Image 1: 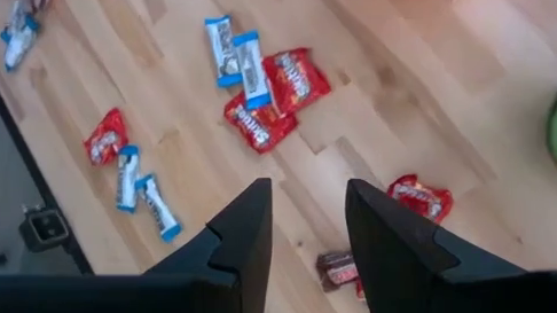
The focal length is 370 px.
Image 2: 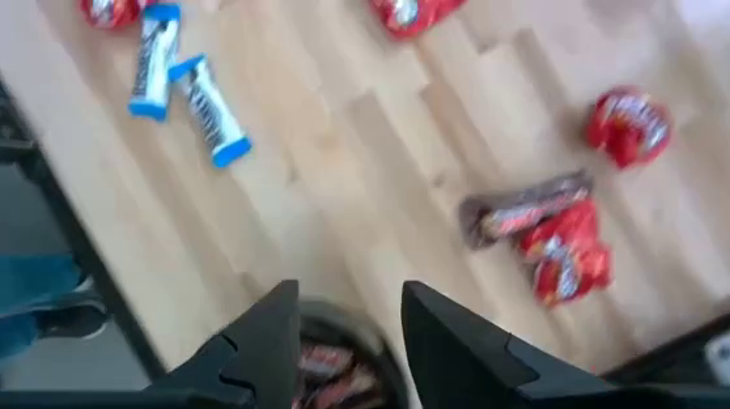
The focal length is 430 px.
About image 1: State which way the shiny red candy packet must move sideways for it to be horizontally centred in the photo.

right

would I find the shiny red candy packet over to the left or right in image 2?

right

